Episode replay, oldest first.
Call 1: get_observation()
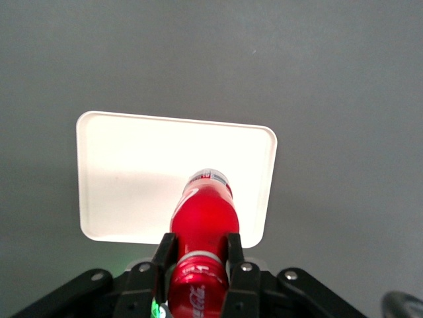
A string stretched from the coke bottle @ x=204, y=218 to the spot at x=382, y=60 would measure 0.51 m.
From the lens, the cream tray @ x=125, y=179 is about 0.50 m away.
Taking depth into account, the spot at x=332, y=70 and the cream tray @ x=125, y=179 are 0.45 m apart.
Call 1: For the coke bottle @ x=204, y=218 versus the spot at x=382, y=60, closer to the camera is the coke bottle @ x=204, y=218.
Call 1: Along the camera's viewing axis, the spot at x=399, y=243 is 0.58 m out.
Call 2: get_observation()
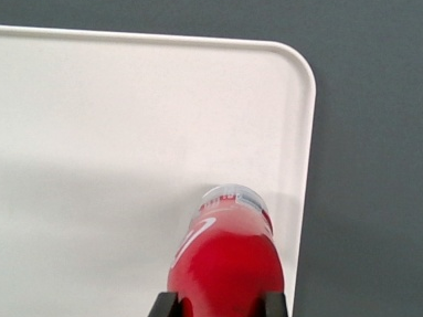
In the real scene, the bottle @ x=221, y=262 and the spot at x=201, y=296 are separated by 0.02 m, point to point.
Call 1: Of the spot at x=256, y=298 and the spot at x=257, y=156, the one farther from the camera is the spot at x=257, y=156.
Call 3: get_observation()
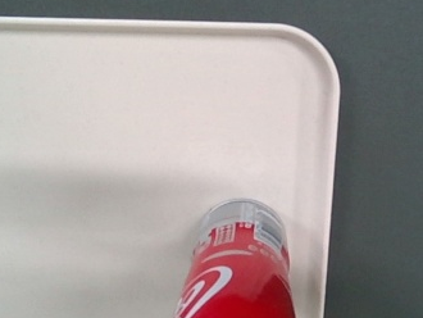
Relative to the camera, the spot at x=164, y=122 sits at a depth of 0.27 m.
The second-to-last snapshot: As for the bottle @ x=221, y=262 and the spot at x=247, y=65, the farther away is the spot at x=247, y=65.
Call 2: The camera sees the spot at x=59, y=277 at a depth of 0.35 m.
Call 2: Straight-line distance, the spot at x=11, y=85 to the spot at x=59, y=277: 0.15 m.
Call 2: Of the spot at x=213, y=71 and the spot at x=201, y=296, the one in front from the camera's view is the spot at x=201, y=296.
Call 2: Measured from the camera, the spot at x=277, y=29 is 0.30 m away.
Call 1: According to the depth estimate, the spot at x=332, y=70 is 0.48 m from the camera.
